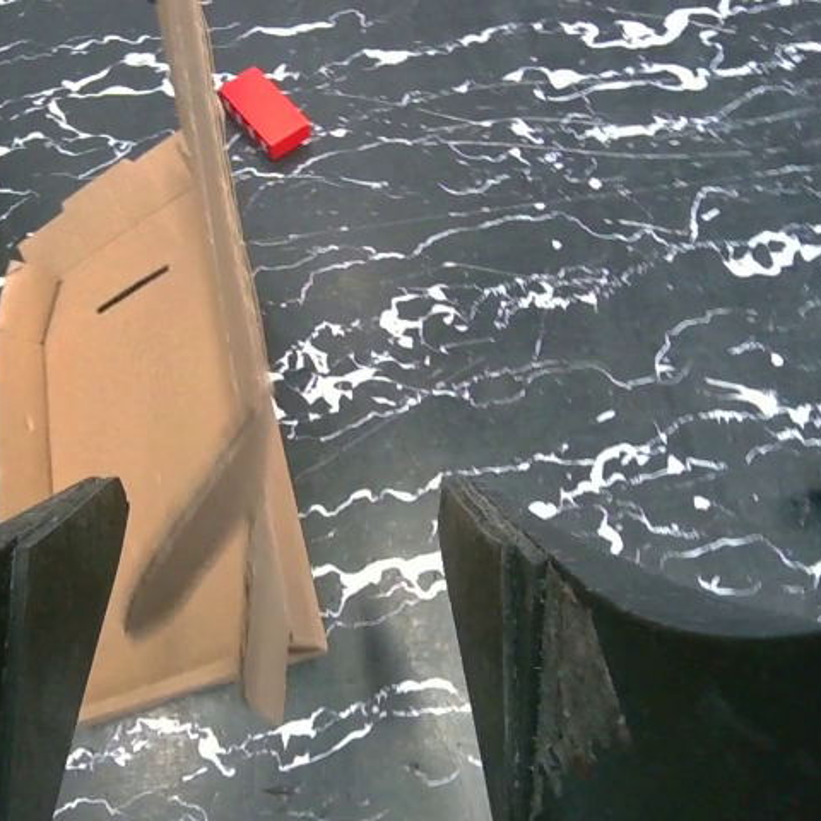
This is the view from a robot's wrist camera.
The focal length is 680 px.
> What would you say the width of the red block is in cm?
3.2cm
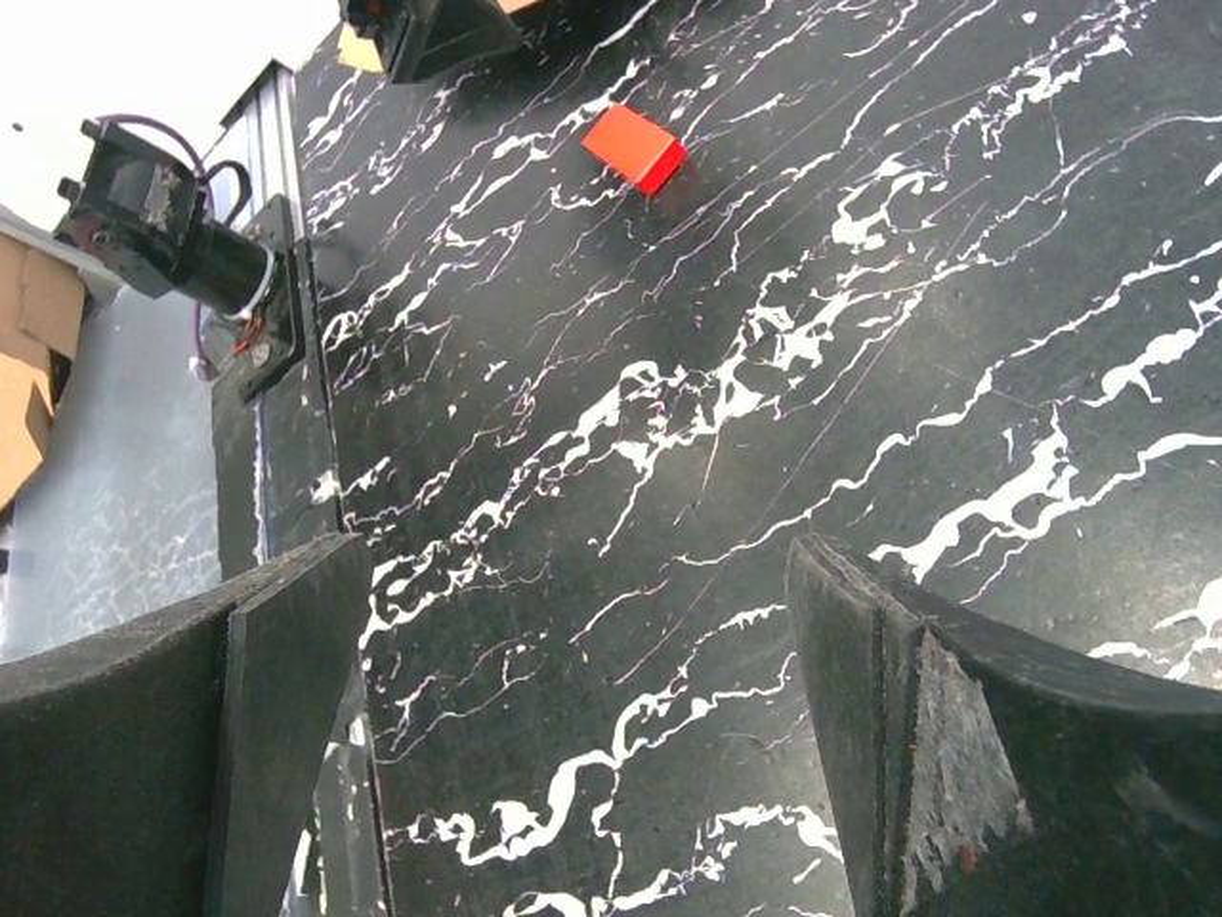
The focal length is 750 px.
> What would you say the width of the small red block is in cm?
2.8cm
